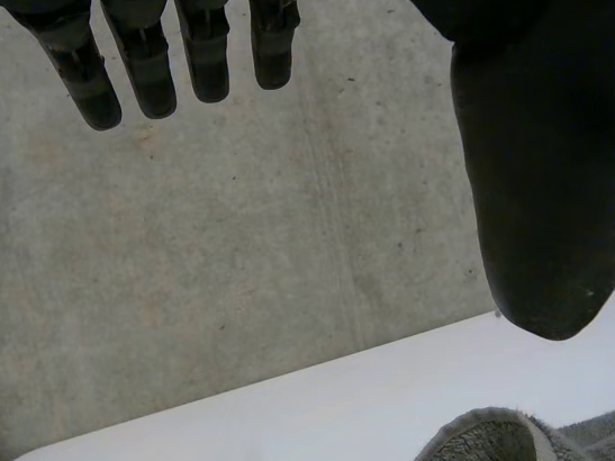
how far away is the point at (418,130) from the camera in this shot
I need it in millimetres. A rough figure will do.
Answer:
723 millimetres
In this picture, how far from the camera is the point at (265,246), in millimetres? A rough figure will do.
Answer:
681 millimetres
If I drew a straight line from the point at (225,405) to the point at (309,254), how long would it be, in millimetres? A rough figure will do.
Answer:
257 millimetres
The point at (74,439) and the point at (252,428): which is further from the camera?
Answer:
the point at (74,439)
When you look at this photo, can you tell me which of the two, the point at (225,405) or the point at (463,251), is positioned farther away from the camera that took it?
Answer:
the point at (463,251)
